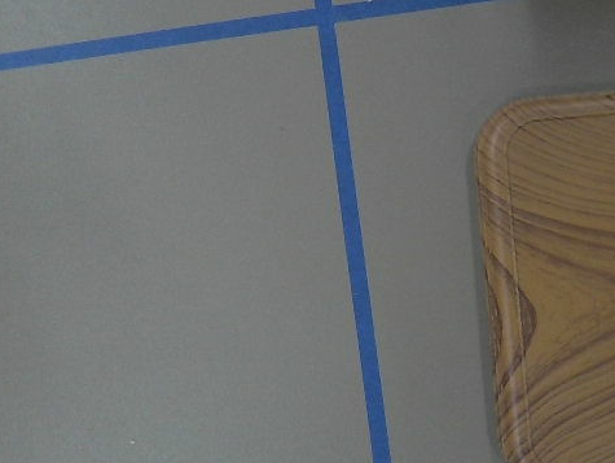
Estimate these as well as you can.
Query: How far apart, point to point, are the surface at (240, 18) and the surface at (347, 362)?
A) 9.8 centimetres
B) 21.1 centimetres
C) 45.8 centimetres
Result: B
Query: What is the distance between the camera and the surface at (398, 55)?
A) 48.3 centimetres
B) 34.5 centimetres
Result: B
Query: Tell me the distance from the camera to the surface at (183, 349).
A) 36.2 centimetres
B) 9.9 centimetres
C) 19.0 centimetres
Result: A
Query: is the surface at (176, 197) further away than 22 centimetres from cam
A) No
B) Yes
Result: B
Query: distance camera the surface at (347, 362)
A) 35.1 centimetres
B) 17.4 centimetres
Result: A
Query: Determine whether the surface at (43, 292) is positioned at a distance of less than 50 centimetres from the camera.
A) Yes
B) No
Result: A
